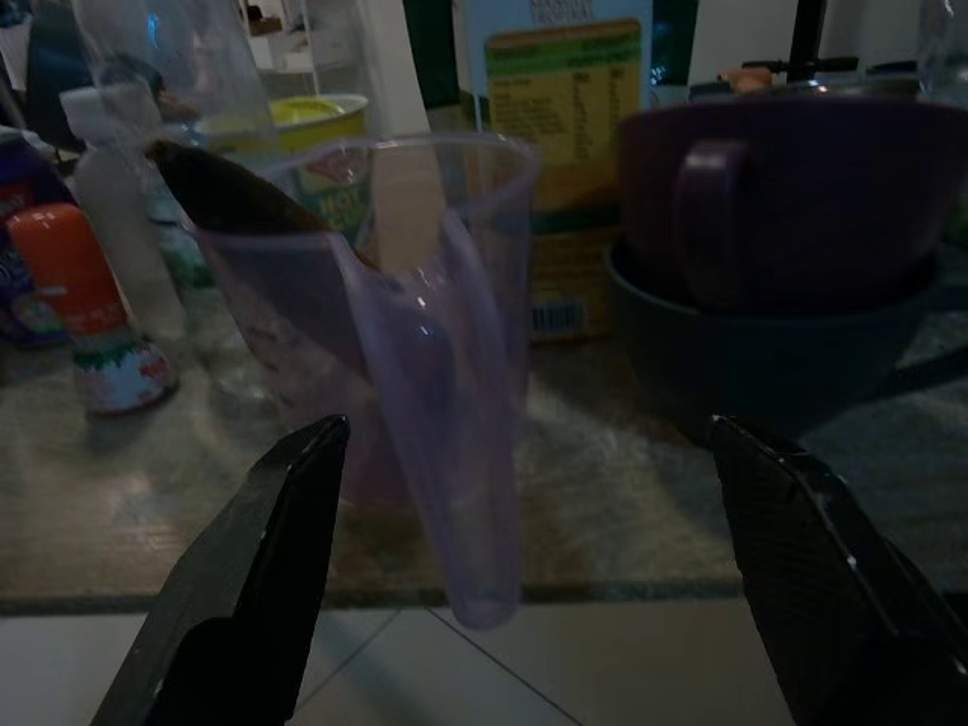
Which way would a fan aimed from the cup at the orange cap at [52, 235] push the air, left or right as seen by the camera? left
Discarding the one that sits higher in the picture, which of the orange cap at [52, 235] or the cup is kept? the cup
Were the wrist camera rolled upside down about its lens axis, would the cup show up to the right or left of the orange cap at [52, 235]? left
